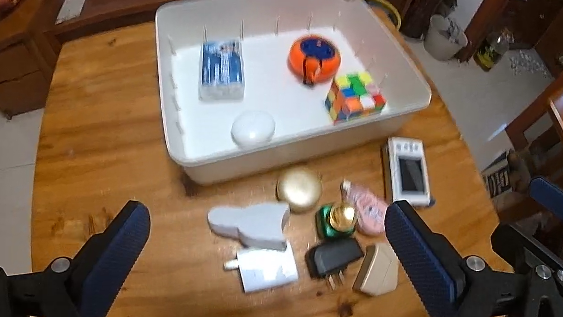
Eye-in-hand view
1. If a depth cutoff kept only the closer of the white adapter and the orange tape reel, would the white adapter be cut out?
No
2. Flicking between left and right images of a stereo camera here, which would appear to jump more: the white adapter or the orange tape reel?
The white adapter
